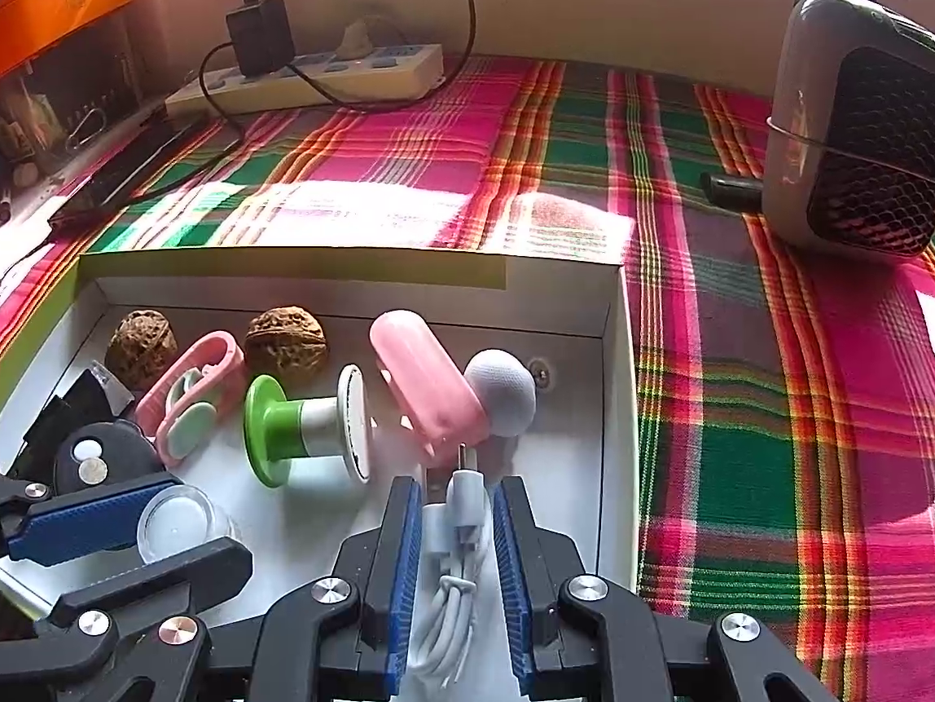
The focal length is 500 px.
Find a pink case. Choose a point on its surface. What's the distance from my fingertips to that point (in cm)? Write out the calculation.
Where the fingertips would meet: pixel (455, 506), depth ≈ 12.9 cm
Pink case: pixel (444, 411), depth ≈ 13.8 cm
Forward = object depth - fingertip depth = 13.8 - 12.9 = 0.9 cm
Right of the fingertips ≈ -0.3 cm
Down from the fingertips ≈ -2.5 cm
Total distance = √(forward² + right² + down²) = √(0.9² + (-0.3)² + (-2.5)²) = 2.7 cm
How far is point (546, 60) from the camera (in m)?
0.383
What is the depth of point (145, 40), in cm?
42.0
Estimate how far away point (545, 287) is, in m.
0.162
